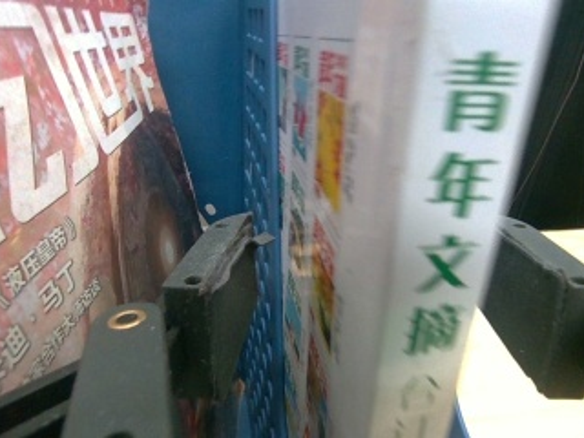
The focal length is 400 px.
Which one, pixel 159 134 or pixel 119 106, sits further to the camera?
pixel 159 134

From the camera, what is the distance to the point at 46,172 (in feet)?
0.302

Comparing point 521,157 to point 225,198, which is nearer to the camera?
point 225,198

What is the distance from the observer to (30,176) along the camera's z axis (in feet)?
0.283

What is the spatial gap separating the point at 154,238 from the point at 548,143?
1.538 metres

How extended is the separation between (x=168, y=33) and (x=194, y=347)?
0.187 m

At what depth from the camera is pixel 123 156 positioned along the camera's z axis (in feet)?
0.449

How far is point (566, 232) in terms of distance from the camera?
575 mm

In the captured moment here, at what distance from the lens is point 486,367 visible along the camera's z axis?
1.068 feet

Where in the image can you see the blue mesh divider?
(261, 183)

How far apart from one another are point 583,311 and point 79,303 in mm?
107

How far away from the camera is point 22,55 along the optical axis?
8.9 centimetres

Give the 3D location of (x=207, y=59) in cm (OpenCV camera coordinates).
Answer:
(-4.6, -8.7, 21.8)

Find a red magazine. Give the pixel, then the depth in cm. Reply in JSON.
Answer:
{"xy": [37, 183], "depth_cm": 8.8}

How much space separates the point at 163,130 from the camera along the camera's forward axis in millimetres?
194

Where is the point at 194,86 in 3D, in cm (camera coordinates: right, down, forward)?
(-5.3, -7.3, 22.3)

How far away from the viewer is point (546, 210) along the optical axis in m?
1.461

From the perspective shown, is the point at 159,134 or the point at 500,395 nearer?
the point at 159,134

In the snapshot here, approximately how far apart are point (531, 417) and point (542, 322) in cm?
28.5
